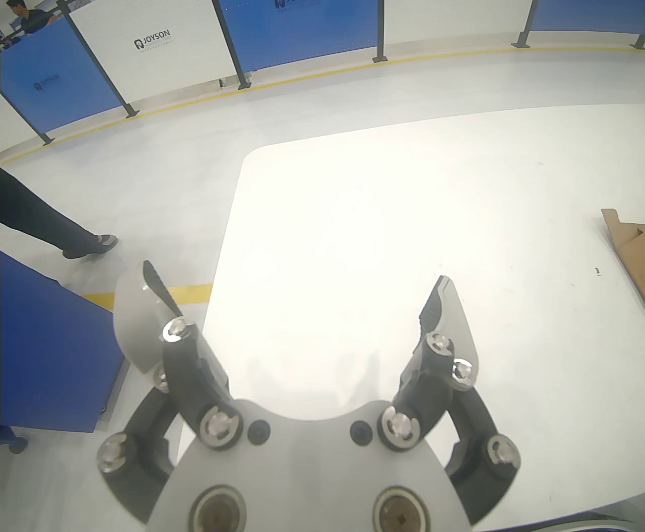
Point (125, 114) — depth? 9.6 feet.
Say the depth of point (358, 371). 0.8 feet.
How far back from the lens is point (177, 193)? 5.8 feet.
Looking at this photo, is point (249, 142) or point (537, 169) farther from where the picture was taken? Point (249, 142).
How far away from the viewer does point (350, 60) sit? 8.1 feet.
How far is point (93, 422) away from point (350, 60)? 11.5 feet.
